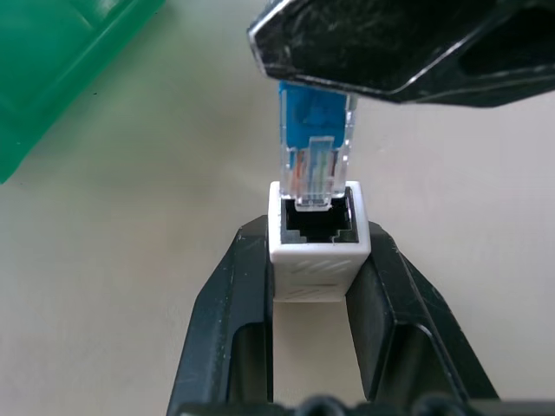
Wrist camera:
### What's the depth to the surface at [436, 169] in centimetres?
12.0

### What's the depth to the surface at [70, 334] in centimetres?
9.0

### What's the depth to the surface at [391, 242] in centimetres?
7.5

### What's the depth to the surface at [306, 231] in centimetres?
7.5

### What's the depth to the white coupler at [316, 251] in centimetres?
7.0

### What's the depth to the surface at [230, 281] in centimetres?
6.6

### How far is the surface at [154, 331] from me, looking through this camera in centimetres?
9.1

### Find the depth of the surface at [156, 171]. In centimetres, please.
10.4

